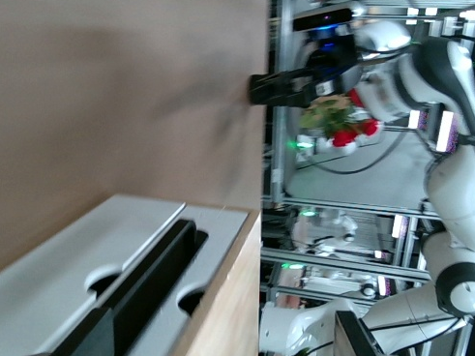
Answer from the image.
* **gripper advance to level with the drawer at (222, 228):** 23.9 centimeters.
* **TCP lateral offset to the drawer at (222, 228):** 1.9 centimeters left.
